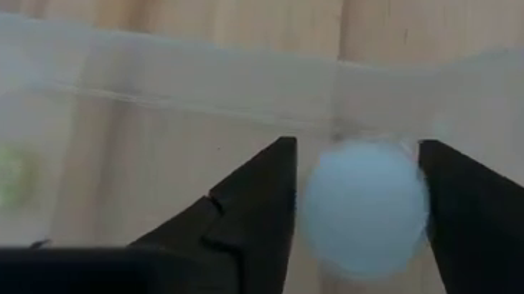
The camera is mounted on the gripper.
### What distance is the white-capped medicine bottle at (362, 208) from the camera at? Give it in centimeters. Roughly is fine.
I'd say 9 centimeters.

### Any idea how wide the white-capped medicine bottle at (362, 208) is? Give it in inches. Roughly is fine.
I'd say 1 inch.

